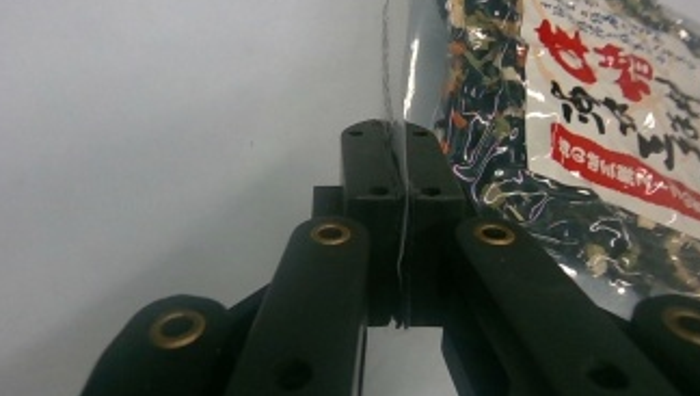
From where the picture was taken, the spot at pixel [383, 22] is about 6 inches away.
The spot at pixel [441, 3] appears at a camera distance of 6 inches.
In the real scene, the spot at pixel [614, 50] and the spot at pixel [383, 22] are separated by 3 inches, point to point.
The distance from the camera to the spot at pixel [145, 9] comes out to 5 inches.
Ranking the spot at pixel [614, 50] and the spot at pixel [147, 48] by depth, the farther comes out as the spot at pixel [614, 50].
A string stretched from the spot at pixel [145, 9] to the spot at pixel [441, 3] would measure 4 inches.
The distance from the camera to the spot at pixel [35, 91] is 4 inches.
